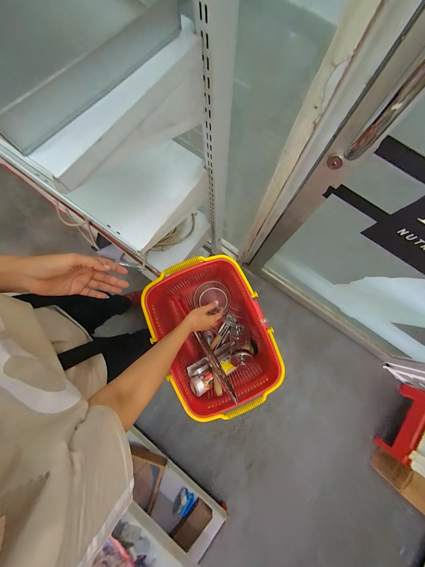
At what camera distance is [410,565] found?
1079 mm

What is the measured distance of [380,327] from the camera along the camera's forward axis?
0.93 metres

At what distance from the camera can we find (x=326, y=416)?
107.3 cm

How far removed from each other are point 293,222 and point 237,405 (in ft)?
1.91

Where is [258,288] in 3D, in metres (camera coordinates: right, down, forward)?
(0.305, 0.031, 1.306)

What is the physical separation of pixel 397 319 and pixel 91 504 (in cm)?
106.1

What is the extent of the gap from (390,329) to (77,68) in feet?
4.14

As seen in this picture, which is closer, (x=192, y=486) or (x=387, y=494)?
(x=192, y=486)

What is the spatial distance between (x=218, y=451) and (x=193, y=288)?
39.85 inches

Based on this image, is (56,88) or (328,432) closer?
(56,88)

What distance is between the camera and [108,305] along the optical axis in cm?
119.4

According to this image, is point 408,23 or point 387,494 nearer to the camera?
point 408,23

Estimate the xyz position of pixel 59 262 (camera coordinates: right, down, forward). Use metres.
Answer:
(-0.235, -0.033, 0.302)

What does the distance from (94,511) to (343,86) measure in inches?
26.34

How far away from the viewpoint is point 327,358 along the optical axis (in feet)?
3.91

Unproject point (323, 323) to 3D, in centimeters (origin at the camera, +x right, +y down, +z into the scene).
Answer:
(68.4, 24.8, 121.5)

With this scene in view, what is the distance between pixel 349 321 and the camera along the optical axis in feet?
3.55

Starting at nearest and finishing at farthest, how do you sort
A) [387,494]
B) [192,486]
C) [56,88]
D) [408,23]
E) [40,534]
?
1. [40,534]
2. [56,88]
3. [408,23]
4. [192,486]
5. [387,494]

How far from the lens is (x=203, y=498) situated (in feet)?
3.33

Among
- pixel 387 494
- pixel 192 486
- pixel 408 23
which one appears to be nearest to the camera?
pixel 408 23

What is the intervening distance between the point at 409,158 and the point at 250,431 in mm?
1341

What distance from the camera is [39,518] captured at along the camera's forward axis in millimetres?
138

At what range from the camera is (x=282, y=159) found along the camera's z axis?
464mm
